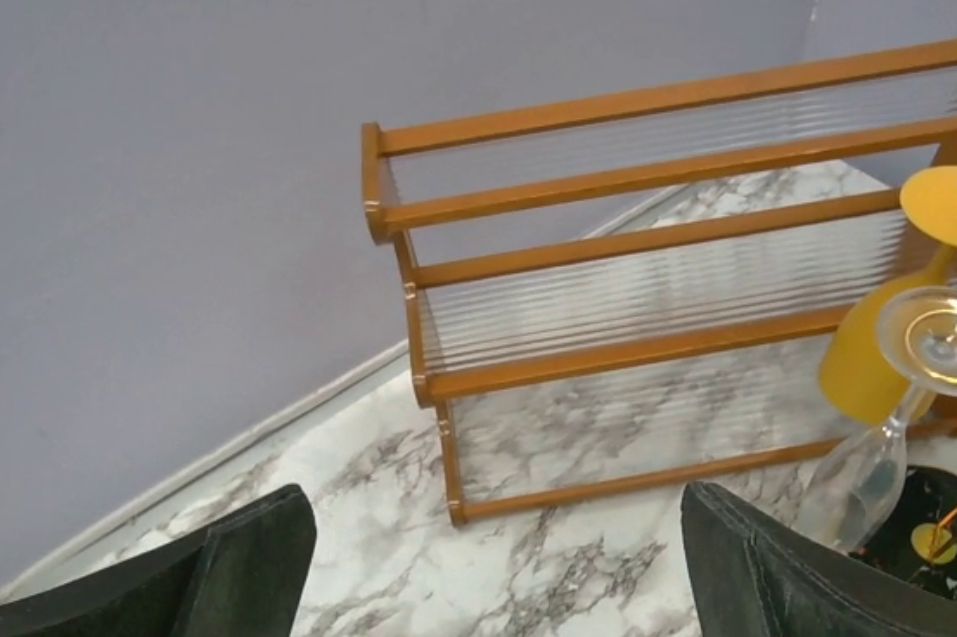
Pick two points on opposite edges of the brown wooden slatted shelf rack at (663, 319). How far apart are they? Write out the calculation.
Real span ≈ 33.1 cm
Edges: (711, 80), (773, 462)
Apparent span = √((773 − 711)² + (462 − 80)²) = 387 px
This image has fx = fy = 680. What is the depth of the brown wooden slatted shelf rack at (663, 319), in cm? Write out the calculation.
Depth = focal length × real span ÷ apparent span = 680 × 33.1 ÷ 387 = 58.2 cm
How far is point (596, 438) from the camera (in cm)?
67.5
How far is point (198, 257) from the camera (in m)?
0.565
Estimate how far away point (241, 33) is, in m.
0.477
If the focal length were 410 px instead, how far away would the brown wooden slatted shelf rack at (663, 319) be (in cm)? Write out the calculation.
Depth = focal length × real span ÷ apparent span = 410 × 33.1 ÷ 387 = 35.1 cm
